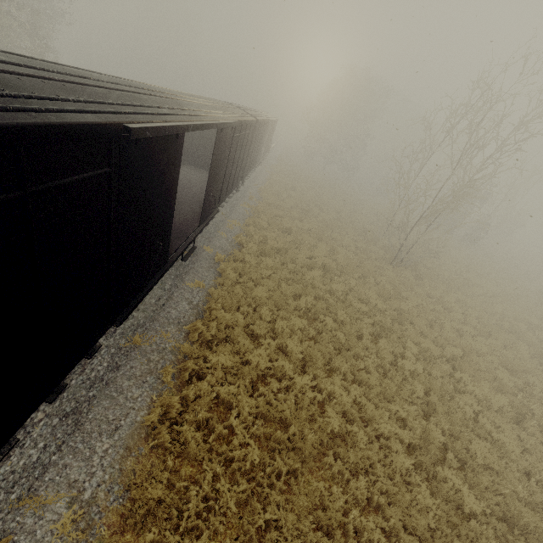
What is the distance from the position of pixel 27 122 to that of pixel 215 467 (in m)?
5.90

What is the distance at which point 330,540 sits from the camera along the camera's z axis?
5023 mm

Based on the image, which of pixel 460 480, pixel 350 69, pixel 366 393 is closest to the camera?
pixel 460 480

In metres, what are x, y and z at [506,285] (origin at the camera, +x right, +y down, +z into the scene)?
(18.28, 1.09, 21.16)

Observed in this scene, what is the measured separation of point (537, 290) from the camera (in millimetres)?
23234

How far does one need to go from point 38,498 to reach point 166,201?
5.31 metres

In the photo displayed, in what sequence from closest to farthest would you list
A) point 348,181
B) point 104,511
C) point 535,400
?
point 104,511, point 535,400, point 348,181

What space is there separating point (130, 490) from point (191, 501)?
1.05 m

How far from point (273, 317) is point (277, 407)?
9.90 ft

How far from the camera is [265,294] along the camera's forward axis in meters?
10.2

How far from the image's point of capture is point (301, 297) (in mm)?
11328

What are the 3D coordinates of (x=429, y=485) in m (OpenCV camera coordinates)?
(3.56, 4.82, 6.11)

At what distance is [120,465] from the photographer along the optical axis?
4.68 metres

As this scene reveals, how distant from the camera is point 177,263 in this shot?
9.71 meters

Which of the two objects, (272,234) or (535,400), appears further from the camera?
(272,234)

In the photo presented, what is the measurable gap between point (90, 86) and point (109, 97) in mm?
340

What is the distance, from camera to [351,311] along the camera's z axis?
36.0 ft

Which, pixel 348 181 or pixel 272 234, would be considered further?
pixel 348 181

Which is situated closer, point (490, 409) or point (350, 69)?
point (490, 409)

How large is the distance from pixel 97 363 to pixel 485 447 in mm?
10338

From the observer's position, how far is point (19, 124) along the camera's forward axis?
2.24 metres

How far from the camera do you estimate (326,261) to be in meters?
14.4
